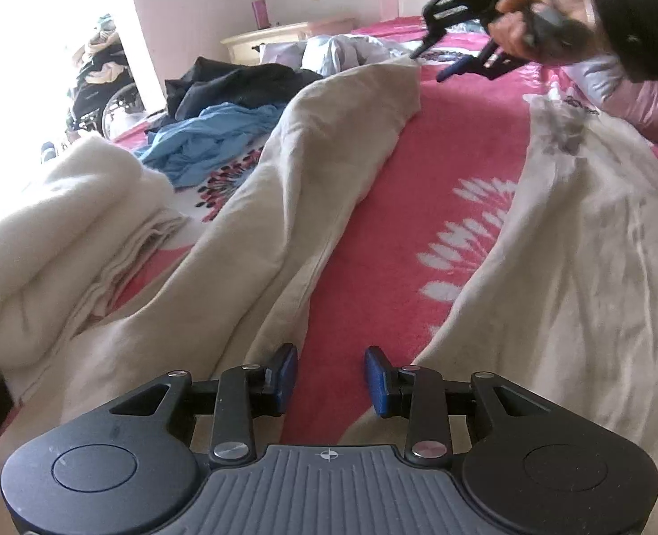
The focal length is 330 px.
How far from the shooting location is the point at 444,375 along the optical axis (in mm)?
129

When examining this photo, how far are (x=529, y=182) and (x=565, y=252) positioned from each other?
0.235ft

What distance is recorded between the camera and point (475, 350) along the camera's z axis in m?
0.135

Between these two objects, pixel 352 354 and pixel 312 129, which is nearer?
pixel 352 354

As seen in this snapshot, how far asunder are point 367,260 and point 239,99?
0.295 metres

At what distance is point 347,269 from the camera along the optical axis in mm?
195

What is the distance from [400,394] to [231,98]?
1.339 ft

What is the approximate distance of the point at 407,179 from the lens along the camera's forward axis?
0.253 meters

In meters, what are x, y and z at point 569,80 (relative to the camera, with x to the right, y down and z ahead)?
(0.425, -0.337, 0.411)

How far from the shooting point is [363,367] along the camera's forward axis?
15.0 centimetres

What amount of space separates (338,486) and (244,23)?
1911 mm

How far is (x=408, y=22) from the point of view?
1.022 metres

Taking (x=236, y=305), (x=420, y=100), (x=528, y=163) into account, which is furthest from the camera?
(x=420, y=100)

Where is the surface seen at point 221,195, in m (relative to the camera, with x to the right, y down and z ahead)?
(-0.100, -0.068, 0.297)

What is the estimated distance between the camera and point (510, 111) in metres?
0.342

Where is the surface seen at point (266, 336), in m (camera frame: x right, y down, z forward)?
(-0.027, 0.030, 0.142)

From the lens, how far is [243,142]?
0.359 meters

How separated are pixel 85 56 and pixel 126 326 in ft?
6.540

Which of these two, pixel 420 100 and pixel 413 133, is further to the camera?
pixel 420 100

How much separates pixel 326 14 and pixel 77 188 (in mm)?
1671

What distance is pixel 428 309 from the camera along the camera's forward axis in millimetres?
166

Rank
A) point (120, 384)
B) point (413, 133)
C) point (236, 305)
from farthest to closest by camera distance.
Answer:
point (413, 133), point (236, 305), point (120, 384)

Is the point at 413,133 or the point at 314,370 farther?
the point at 413,133
